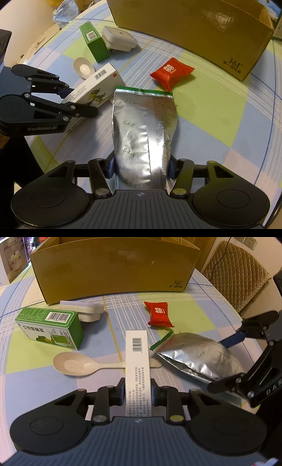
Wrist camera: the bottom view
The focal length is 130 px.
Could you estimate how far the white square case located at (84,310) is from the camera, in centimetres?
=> 16.7 cm.
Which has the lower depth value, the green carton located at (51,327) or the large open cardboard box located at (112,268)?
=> The green carton.
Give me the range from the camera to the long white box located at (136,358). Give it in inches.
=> 5.7 in.
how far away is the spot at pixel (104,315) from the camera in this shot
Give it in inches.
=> 9.2 in.
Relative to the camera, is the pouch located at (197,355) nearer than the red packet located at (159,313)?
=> Yep.
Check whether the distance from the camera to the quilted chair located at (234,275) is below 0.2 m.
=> Nope.
